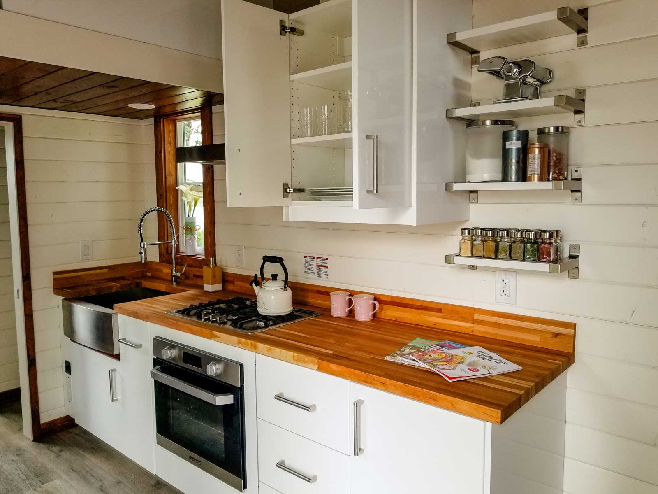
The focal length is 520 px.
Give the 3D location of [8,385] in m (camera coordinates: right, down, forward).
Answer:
(-2.39, 1.03, 3.90)

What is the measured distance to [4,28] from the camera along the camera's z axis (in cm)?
192

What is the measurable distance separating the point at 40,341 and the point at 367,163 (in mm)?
2576

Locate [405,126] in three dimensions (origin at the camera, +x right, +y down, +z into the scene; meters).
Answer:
(0.27, -0.42, 1.82)

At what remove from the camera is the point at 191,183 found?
344 centimetres

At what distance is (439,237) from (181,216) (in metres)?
2.01

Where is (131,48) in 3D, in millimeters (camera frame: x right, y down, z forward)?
(-867, -869, 2291)

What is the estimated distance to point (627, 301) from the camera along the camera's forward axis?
173 centimetres

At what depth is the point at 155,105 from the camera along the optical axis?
3064 mm

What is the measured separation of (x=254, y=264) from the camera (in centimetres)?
298

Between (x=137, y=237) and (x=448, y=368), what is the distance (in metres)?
2.71

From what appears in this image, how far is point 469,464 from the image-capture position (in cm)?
146

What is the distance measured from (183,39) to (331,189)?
3.54 feet

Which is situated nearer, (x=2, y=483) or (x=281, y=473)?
(x=281, y=473)

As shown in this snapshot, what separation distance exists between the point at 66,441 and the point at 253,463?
1.71 meters

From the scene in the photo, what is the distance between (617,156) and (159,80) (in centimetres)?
192

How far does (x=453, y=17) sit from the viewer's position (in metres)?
1.94

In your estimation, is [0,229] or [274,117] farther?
[0,229]

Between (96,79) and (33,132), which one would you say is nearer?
(96,79)

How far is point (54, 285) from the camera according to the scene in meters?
3.23

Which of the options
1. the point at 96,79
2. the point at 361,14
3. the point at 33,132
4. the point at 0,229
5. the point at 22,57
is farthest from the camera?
the point at 0,229

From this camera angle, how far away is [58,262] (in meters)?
3.27

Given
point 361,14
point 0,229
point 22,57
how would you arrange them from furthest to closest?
point 0,229
point 22,57
point 361,14
